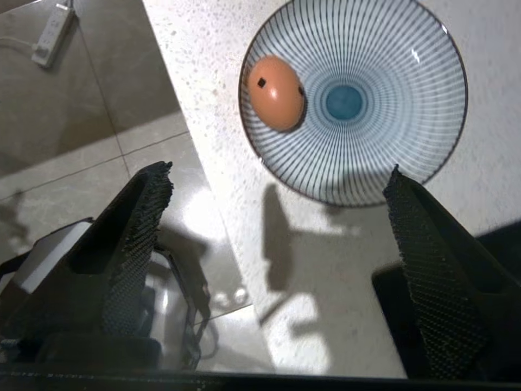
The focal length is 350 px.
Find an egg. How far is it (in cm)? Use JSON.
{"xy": [274, 93], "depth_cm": 26.1}
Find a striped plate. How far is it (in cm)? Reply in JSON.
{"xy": [417, 48], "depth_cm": 28.5}
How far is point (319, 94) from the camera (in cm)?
29.8
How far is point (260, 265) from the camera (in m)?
0.309
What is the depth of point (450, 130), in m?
0.277
